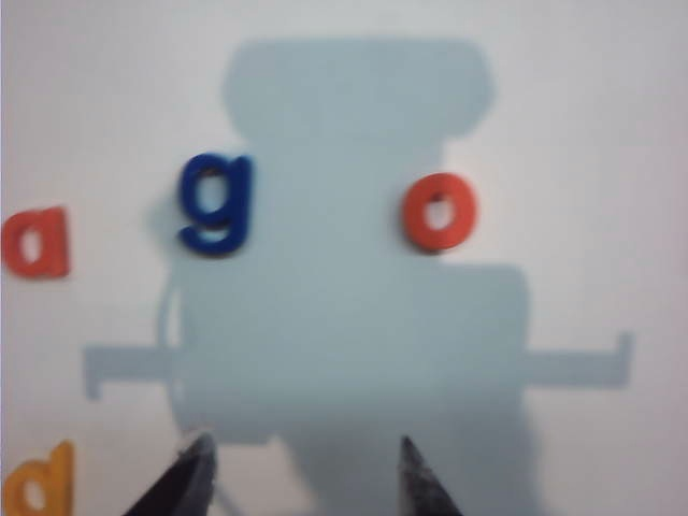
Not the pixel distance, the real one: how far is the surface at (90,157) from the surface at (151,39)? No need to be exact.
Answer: I get 4 centimetres.
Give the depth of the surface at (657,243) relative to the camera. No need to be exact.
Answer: Maybe 16 centimetres.
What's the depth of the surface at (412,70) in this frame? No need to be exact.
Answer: It's 16 centimetres away.
